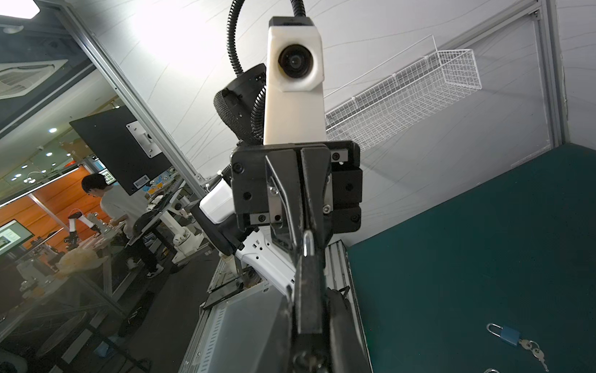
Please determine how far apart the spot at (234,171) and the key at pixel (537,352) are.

about 55.7 centimetres

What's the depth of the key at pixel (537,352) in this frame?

about 39.5 centimetres

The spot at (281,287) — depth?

about 50.9 centimetres

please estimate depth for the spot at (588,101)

about 56.6 centimetres

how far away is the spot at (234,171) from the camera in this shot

about 18.0 centimetres

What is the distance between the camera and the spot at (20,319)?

about 227.2 centimetres

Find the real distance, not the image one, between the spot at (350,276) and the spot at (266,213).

about 59.3 centimetres

